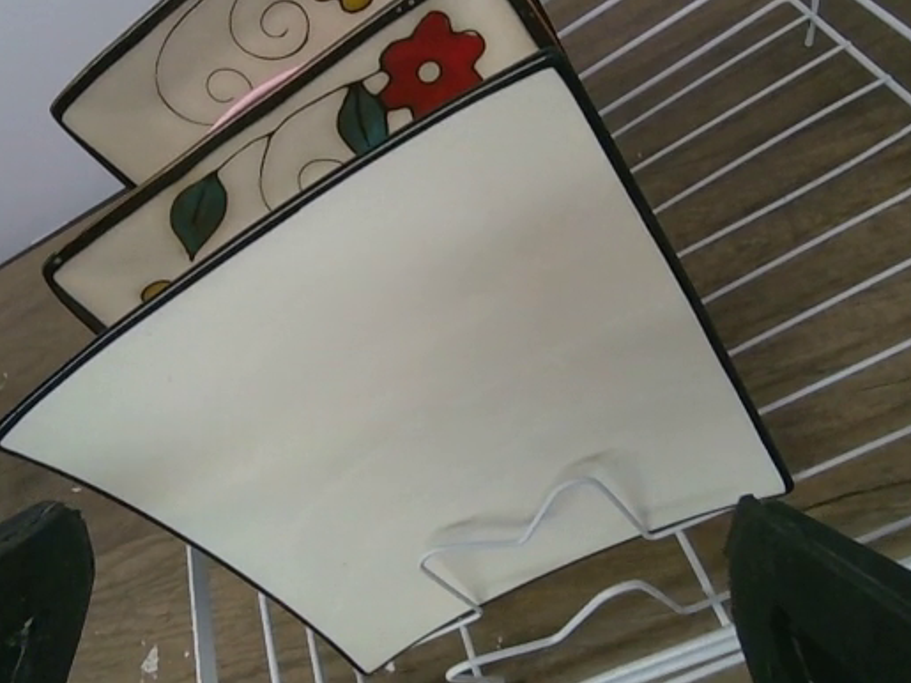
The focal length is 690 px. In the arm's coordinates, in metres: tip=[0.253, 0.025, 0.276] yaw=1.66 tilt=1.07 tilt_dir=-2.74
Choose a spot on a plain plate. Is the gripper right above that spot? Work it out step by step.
Plain plate: pixel (400, 418)
Going straight down, the gripper lands at: (711, 660)
Error right in the picture ≈ -0.071 m
Error up in the picture ≈ 0.074 m
Picture right, in the arm's axes = (cos(yaw), sin(yaw)) = (cos(1.66), sin(1.66)) = (-0.089, 0.996)
Picture up, in the arm's axes = (-sin(yaw), cos(yaw)) = (-0.996, -0.089)
Move = error right × picture right + error up × picture up = -0.071 × (-0.089, 0.996) + 0.074 × (-0.996, -0.089) = (-0.067, -0.077) m
Goal = tip + move = (0.253, 0.025) + (-0.067, -0.077) = (0.186, -0.052) m
Distance to move = √((-0.067)² + (-0.077)²) = 0.102 m
Lined up (within 0.02 m)? 0.102 ≥ 0.02, so no
